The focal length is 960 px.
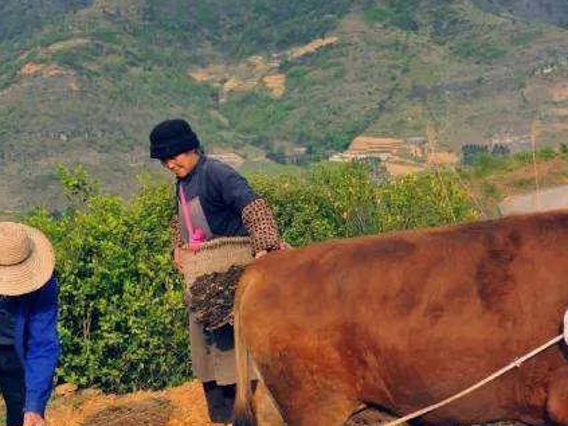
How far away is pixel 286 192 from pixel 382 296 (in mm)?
6940

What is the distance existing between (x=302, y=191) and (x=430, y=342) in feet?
23.5

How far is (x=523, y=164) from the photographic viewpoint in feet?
182

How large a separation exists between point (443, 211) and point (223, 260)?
637cm

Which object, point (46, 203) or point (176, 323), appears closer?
point (176, 323)

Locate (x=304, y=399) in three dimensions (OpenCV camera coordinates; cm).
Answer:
(12, 105, 542)

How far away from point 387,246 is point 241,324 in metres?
0.95

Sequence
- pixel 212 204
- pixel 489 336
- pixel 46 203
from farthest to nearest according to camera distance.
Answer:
1. pixel 46 203
2. pixel 212 204
3. pixel 489 336

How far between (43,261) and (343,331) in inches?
72.6

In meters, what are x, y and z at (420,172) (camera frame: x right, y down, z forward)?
(1.91, -0.56, 13.27)

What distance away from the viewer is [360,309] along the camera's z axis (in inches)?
208

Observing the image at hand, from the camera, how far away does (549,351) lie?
5.09 metres

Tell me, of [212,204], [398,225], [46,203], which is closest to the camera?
[212,204]

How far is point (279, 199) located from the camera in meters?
11.9

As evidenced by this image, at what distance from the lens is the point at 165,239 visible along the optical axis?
10134 millimetres

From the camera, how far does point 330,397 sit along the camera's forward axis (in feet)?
17.7

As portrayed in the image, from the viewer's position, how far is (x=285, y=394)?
5455 mm

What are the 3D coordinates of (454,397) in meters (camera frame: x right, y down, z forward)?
(0.93, 1.00, 5.13)

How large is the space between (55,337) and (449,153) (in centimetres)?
570

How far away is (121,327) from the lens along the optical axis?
10113 millimetres

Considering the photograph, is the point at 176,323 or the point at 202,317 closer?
the point at 202,317

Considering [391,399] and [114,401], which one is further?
[114,401]

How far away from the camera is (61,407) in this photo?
948 centimetres
